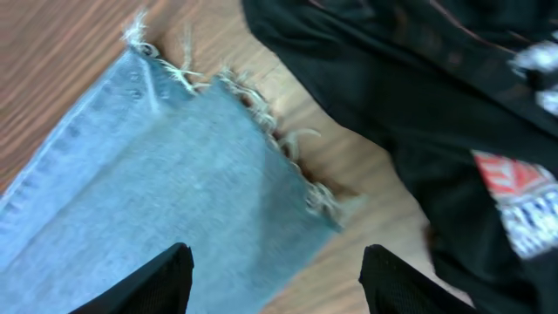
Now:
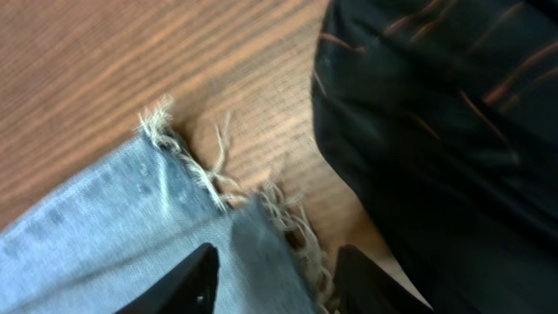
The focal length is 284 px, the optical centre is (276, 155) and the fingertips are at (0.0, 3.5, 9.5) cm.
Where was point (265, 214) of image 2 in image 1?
[223, 85]
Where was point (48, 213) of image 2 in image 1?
[67, 130]
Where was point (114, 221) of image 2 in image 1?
[119, 126]
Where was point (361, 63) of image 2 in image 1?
out of view
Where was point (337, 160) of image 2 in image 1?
[262, 36]
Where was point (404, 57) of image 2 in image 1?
out of view
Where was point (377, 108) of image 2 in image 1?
out of view
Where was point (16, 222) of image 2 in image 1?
[44, 144]
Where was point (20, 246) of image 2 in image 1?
[50, 161]
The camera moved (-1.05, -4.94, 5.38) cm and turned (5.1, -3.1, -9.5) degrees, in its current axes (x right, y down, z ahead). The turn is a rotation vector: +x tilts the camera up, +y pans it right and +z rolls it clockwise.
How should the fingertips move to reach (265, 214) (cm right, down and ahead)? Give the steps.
Match in image 1: (223, 85)
Lens distortion: small
Without the rotation = (223, 85) rotated by (-5.1, 3.1, 9.5) degrees = (249, 105)
Parallax in y = 105 - 214 = -109 px
Pixels from centre = 105 - 155 = -50 px
Depth = (focal length * move down - pixels from centre * move ahead) / parallax = (284 * (-4.94) - (-50) * 5.38) / (-109) = (-1402.96 - (-269)) / (-109) = -1133.96 / (-109) = 10.4 cm
Right of the camera = (x - centre x) * depth / focal length = (265 - 276) * 10.4 / 284 = -0.4 cm
Down from the camera = (y - centre y) * depth / focal length = (214 - 155) * 10.4 / 284 = 2.2 cm
From the fingertips = (right, down, depth) - fingertips = (-0.4, 2.2, 10.4) - (0.0, 3.5, 9.5) = (-0.4, -1.3, 0.9) cm
Between the fingers? maybe
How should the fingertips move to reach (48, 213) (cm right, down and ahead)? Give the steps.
Match in image 1: (67, 130)
Lens distortion: small
Without the rotation = (67, 130) rotated by (-5.1, 3.1, 9.5) degrees = (96, 124)
Parallax in y = 124 - 213 = -89 px
Pixels from centre = 124 - 155 = -31 px
Depth = (focal length * move down - pixels from centre * move ahead) / parallax = (284 * (-4.94) - (-31) * 5.38) / (-89) = (-1402.96 - (-166.78)) / (-89) = -1236.18 / (-89) = 13.9 cm
Right of the camera = (x - centre x) * depth / focal length = (48 - 276) * 13.9 / 284 = -11.2 cm
Down from the camera = (y - centre y) * depth / focal length = (213 - 155) * 13.9 / 284 = 2.8 cm
From the fingertips = (right, down, depth) - fingertips = (-11.2, 2.8, 13.9) - (0.0, 3.5, 9.5) = (-11.2, -0.7, 4.4) cm
Between the fingers? no
